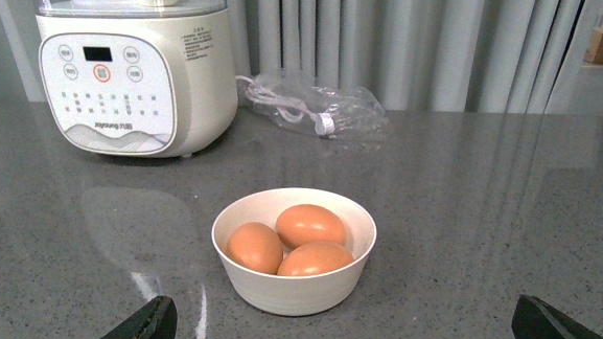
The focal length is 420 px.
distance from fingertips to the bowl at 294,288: 6.5 in
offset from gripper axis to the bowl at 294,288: left by 0.5 in; down by 4.0 in
